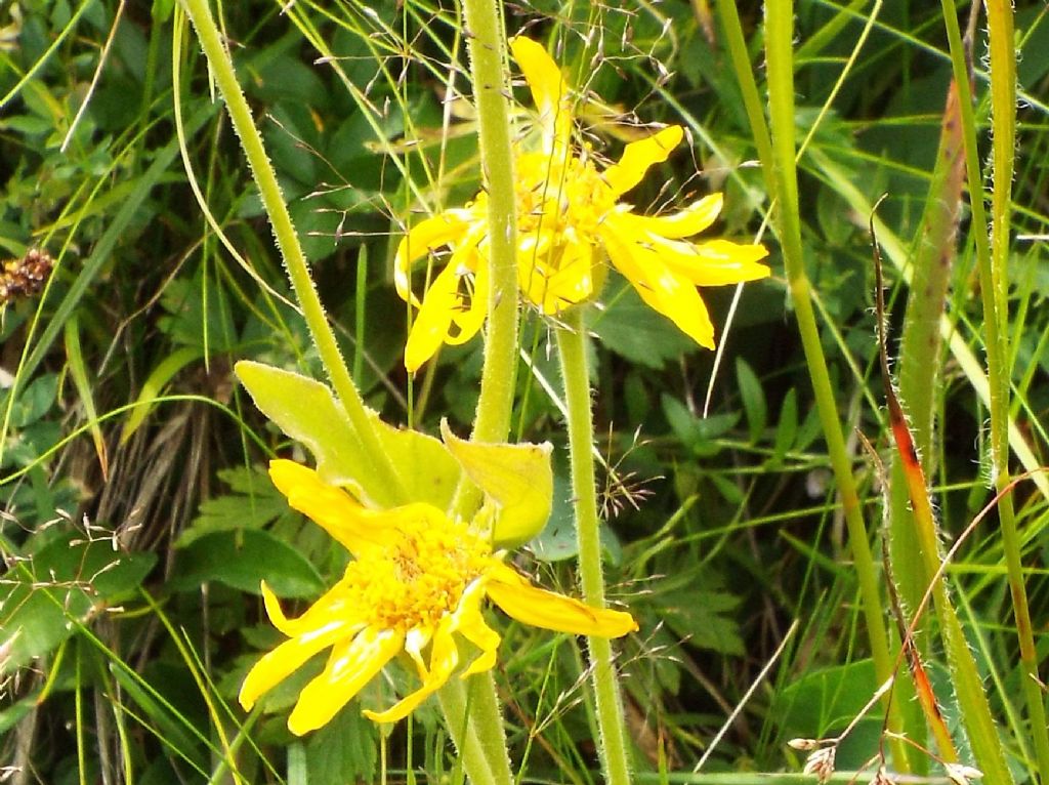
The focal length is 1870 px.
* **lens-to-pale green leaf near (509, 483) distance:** 0.282 metres
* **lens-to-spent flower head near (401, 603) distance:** 0.295 metres
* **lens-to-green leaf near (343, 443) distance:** 0.296 metres
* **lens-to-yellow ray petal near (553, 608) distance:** 0.283 metres
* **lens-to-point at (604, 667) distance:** 0.321 metres
